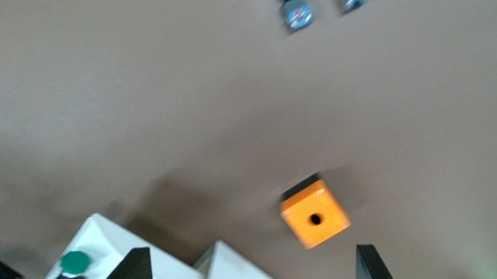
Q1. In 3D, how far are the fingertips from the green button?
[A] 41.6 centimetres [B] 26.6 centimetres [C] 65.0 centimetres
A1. A

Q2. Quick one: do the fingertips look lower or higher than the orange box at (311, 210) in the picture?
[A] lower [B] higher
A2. A

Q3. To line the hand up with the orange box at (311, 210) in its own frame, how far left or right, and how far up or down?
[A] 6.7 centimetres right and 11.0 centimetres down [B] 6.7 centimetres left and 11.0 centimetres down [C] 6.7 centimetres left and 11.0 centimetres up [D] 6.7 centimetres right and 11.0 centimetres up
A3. A

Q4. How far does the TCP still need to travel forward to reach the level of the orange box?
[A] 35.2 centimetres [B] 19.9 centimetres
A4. A

